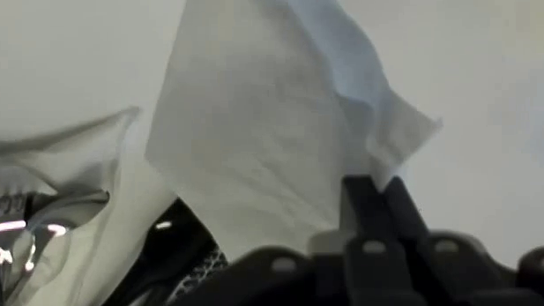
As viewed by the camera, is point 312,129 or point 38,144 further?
point 38,144

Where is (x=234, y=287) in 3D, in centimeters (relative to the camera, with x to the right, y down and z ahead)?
(-0.7, 2.4, 11.3)

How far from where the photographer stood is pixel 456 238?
0.132 meters

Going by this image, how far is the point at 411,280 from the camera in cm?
11.8

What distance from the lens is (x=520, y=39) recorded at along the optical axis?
43.7 cm

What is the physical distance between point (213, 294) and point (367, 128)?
0.228 feet

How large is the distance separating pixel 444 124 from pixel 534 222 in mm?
298

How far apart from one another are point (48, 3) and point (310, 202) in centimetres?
16.0

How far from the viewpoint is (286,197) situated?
17.5 centimetres

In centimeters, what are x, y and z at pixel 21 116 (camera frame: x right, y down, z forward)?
(-11.9, -1.7, 30.4)

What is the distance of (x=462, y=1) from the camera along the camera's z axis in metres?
0.384

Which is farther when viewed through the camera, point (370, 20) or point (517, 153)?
point (517, 153)

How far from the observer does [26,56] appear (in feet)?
0.923

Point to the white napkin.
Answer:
(249, 111)

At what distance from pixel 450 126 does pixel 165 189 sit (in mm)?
221

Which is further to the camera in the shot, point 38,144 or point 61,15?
point 38,144

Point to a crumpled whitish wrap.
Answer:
(80, 270)

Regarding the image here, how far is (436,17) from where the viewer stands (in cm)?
38.3

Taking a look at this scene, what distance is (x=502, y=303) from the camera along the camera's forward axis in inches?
4.04
